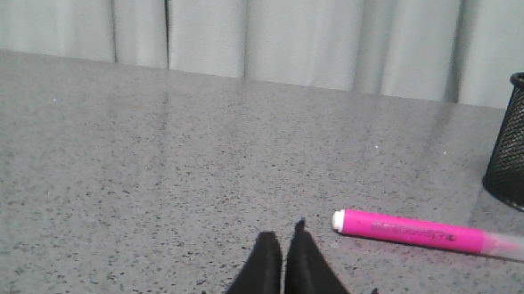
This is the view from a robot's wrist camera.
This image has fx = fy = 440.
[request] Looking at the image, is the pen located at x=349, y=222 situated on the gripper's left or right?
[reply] The answer is right.
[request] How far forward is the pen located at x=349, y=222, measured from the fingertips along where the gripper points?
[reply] Approximately 0.151 m.
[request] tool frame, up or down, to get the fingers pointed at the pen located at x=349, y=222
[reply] You'd move down.
